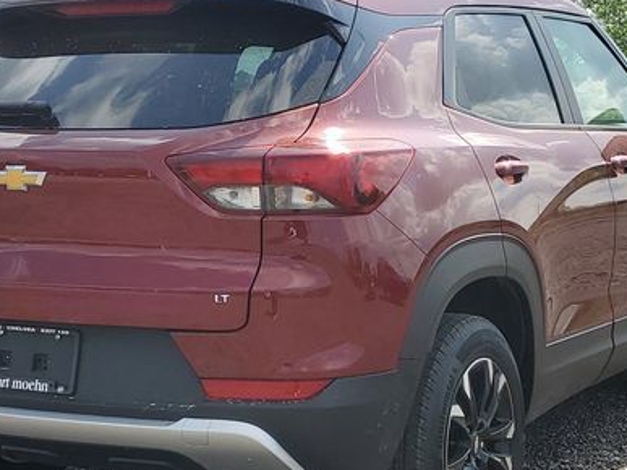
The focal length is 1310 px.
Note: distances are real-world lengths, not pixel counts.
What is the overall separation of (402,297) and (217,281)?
0.50 metres

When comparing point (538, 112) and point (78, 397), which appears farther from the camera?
point (538, 112)

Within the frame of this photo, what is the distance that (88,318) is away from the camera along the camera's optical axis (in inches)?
133

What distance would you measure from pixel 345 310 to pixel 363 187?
0.32 meters

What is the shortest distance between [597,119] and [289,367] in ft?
7.13

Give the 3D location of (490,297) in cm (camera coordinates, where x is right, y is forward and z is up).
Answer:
(56, 417, -20)

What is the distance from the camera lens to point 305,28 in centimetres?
361

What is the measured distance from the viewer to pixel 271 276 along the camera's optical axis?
328 centimetres

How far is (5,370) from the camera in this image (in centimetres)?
351

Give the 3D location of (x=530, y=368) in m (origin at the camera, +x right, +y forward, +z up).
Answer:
(0.71, 4.28, -0.44)

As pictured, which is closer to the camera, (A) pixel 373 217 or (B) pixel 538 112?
(A) pixel 373 217

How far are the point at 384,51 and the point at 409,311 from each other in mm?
782

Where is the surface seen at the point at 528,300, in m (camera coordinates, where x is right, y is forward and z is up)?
(0.69, 4.16, -0.21)

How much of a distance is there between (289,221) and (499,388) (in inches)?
42.7

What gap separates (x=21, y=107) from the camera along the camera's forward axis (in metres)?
3.65

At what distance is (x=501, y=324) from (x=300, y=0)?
1.33 m

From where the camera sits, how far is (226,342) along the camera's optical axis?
3.30 m

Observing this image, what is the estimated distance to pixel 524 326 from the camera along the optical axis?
4251mm

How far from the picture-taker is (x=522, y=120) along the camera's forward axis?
14.4 ft

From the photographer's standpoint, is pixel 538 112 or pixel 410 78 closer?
pixel 410 78

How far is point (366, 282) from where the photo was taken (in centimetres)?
335
